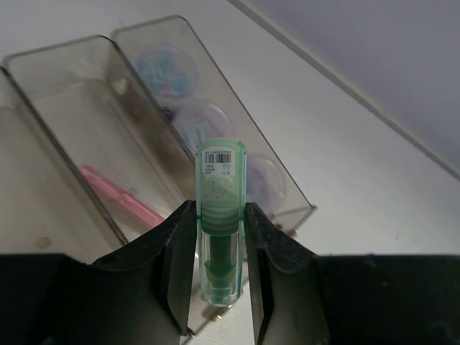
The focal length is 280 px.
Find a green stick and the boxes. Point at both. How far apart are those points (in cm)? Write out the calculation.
Green stick: at (218, 202), depth ≈ 13.8 cm
Boxes: at (57, 52), depth ≈ 20.5 cm
Offset in the image plane ≈ 16.1 cm
Depth offset = 20.5 - 13.8 = 6.7 cm
Straight-line distance = √(offset in the image plane² + depth offset²) = √(16.1² + 6.7²) = 17.4 cm
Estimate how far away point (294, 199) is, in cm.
27.0
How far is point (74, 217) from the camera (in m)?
0.229
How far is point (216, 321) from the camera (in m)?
0.259
